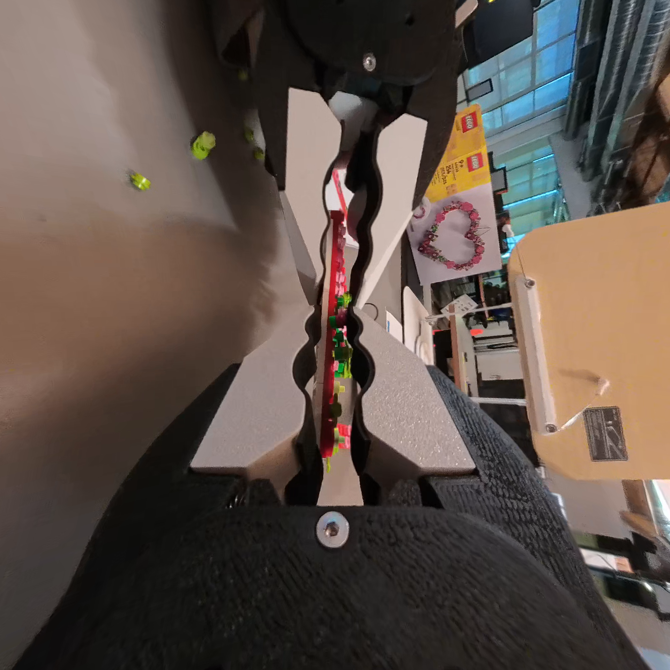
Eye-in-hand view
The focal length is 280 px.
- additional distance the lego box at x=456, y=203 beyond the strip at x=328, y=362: 12.8 inches.
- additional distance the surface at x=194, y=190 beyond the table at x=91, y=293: 1.7 inches.
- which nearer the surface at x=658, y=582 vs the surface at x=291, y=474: The surface at x=291, y=474.
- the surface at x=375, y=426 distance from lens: 2.9 inches.
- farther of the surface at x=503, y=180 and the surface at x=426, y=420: The surface at x=503, y=180.
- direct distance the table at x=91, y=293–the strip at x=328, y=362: 3.9 inches.
